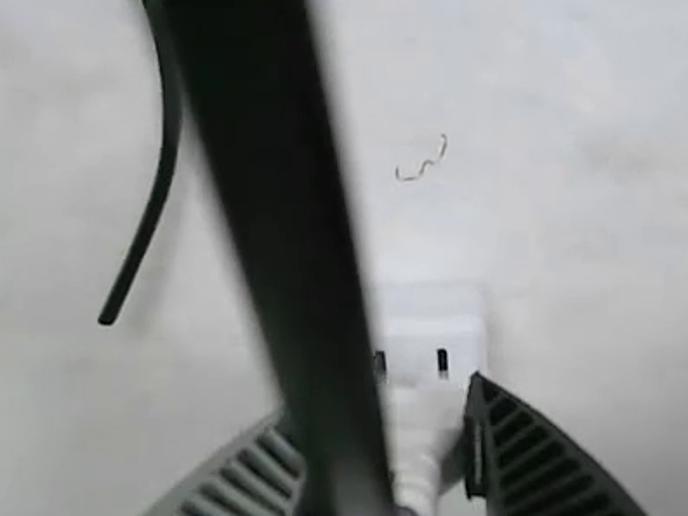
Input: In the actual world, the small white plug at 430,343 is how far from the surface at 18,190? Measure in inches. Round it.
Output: Looks like 3 in.
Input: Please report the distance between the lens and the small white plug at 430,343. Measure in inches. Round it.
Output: Its depth is about 6 in.
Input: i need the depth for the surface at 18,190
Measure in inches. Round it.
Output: Roughly 6 in from the viewpoint.
